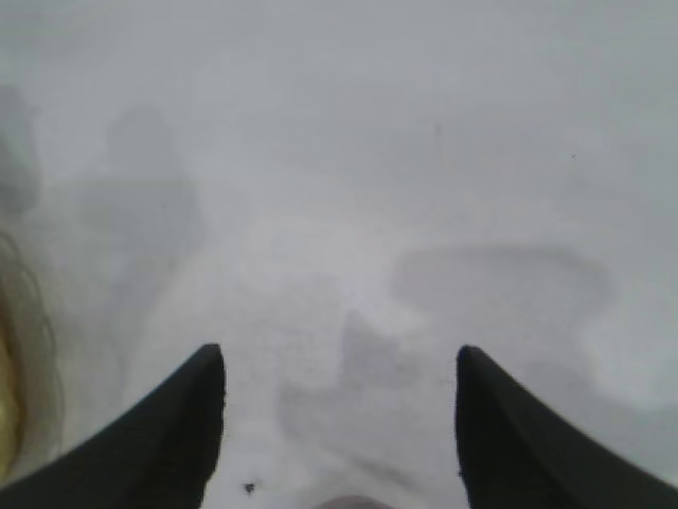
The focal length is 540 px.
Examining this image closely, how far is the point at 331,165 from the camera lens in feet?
0.840

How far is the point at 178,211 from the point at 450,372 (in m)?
0.153

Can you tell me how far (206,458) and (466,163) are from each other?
0.173 m

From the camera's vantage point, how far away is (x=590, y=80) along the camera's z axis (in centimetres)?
23.0

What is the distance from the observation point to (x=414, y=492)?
0.726ft

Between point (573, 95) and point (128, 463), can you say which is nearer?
point (128, 463)

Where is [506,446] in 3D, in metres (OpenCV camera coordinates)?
(0.027, 0.034, 0.091)

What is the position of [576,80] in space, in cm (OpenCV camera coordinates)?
(9.9, -6.9, 23.2)

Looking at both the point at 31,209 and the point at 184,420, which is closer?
the point at 184,420

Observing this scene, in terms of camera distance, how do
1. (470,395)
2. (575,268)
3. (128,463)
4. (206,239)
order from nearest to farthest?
(128,463)
(470,395)
(575,268)
(206,239)

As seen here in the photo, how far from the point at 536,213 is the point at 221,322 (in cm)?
15.0

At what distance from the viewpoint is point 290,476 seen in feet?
0.777

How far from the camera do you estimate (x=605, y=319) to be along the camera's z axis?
0.213m

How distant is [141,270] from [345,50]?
149 millimetres

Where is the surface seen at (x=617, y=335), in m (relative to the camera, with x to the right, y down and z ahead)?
(0.105, 0.036, 0.211)

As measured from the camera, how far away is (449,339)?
0.227 metres

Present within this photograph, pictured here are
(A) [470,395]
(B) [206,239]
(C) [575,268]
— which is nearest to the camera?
(A) [470,395]

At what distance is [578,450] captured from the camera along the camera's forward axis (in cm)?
8.1

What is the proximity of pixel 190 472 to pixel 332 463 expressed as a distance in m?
0.147

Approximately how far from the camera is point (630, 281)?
21.3cm

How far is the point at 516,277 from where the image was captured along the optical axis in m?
0.224

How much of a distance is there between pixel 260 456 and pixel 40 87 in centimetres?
24.0
